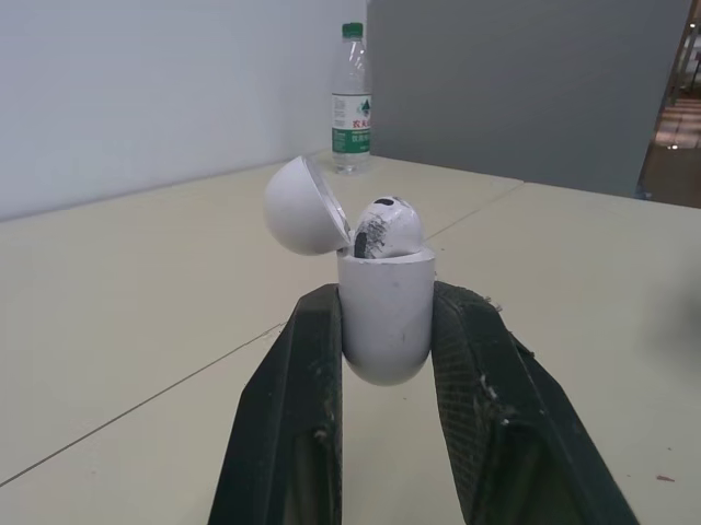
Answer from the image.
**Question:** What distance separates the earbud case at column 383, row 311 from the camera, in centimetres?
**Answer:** approx. 8.2 centimetres

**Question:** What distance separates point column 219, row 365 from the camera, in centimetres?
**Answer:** approx. 26.7 centimetres

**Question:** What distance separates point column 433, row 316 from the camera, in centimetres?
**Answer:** approx. 8.8 centimetres

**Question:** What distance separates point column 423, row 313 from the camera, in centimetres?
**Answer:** approx. 8.5 centimetres

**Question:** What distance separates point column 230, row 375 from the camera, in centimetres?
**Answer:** approx. 25.9 centimetres

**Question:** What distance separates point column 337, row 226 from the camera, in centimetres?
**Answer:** approx. 8.1 centimetres

